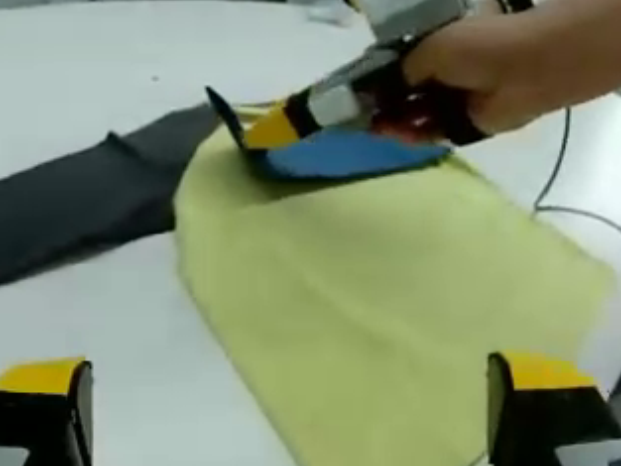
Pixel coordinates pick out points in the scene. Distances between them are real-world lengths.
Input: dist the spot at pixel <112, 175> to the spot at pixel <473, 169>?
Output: ~38.6 cm
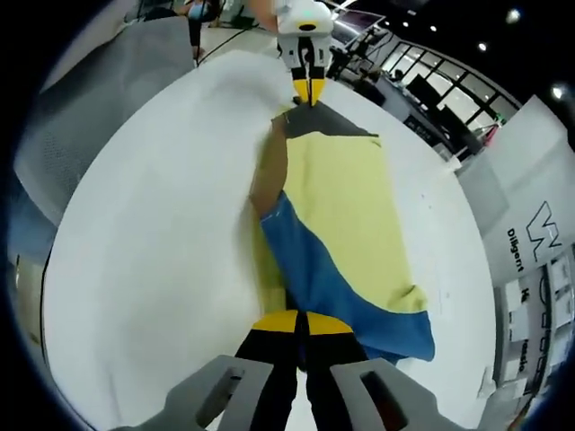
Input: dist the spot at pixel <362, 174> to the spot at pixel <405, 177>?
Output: ~17.8 cm
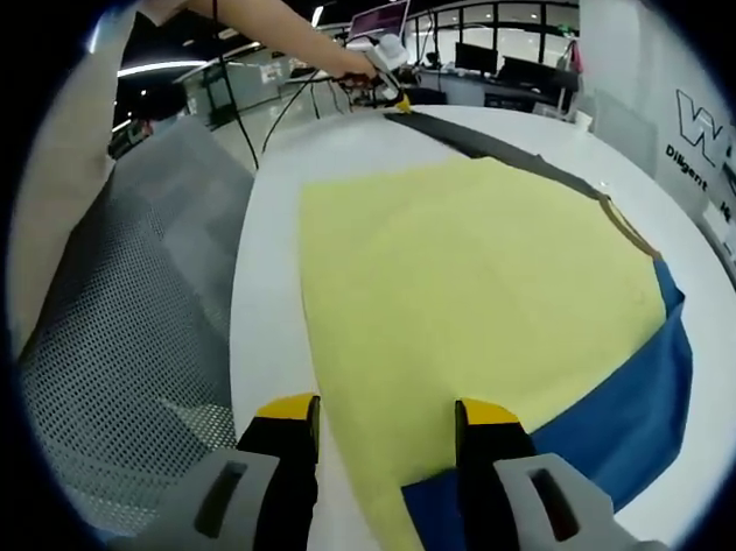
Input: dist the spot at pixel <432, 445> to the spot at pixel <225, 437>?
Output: ~13.2 cm
